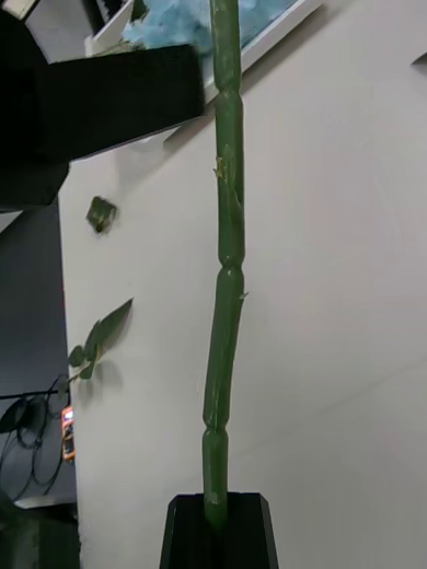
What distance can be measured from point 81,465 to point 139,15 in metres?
0.66

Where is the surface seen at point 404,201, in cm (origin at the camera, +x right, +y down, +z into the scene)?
(17.5, -7.6, 39.6)

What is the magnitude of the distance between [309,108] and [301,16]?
14.7cm

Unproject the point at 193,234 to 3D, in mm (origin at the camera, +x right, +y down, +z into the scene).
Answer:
(-26, -65, 562)

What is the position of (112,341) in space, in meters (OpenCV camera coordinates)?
(-0.135, 0.077, 0.573)

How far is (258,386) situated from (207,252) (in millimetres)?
191

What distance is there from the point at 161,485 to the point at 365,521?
0.20 metres

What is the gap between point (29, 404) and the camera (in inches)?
78.62

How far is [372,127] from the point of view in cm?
45.5

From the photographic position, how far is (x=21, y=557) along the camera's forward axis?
0.56m

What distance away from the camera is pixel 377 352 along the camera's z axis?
35.4cm

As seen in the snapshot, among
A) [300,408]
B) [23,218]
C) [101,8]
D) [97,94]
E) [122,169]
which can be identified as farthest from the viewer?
[23,218]

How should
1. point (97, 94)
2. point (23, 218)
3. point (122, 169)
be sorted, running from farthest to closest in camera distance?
point (23, 218) → point (122, 169) → point (97, 94)

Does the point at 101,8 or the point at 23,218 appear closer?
the point at 101,8

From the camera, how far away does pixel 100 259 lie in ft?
2.22

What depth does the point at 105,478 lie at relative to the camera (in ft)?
1.57

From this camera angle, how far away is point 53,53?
207.9 cm

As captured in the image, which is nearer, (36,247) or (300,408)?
(300,408)

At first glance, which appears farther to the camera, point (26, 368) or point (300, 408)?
point (26, 368)

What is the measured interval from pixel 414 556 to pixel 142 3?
30.75 inches

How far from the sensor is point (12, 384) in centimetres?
221.4

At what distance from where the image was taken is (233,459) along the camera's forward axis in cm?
39.2

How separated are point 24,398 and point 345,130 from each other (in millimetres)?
2007
